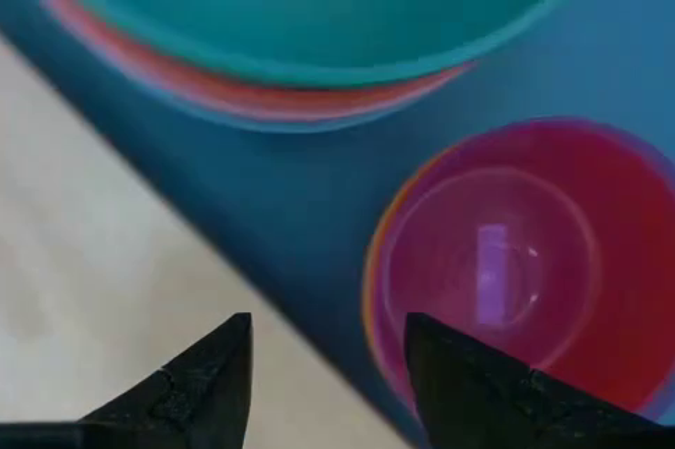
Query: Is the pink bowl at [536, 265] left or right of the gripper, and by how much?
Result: right 9.1 cm
